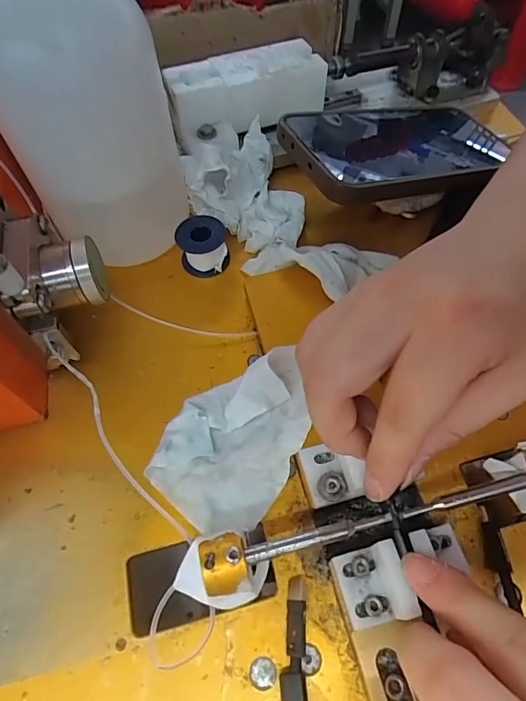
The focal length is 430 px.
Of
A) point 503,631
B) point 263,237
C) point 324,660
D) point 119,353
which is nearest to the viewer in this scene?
point 503,631

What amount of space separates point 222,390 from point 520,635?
15.0cm

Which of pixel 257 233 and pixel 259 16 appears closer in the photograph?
pixel 257 233

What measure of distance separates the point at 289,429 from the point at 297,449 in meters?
0.010

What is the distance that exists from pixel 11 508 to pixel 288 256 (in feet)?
0.611

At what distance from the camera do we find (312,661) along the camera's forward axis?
6.57 inches

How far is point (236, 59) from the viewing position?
28.3cm

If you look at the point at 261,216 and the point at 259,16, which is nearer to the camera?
the point at 261,216

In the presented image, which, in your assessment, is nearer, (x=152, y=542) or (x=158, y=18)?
(x=152, y=542)

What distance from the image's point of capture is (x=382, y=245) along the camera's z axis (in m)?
0.290

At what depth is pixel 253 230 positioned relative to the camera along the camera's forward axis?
268 mm

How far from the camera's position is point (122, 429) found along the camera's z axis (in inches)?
8.54

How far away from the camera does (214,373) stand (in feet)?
0.759

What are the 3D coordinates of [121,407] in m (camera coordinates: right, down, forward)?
(-0.073, 0.029, 0.223)

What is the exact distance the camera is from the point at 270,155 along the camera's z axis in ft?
0.977

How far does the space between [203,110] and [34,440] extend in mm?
222

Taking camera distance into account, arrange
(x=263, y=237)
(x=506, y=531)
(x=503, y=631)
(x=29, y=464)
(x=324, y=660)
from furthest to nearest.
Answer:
(x=263, y=237) > (x=29, y=464) > (x=506, y=531) > (x=324, y=660) > (x=503, y=631)

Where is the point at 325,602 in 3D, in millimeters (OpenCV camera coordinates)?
(25, 103, 176)

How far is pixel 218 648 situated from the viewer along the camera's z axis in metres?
0.168

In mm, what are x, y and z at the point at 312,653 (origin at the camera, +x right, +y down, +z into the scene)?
(19, 118, 168)

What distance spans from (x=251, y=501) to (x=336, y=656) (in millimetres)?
67

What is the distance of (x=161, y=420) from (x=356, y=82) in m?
0.289

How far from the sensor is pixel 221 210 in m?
0.275
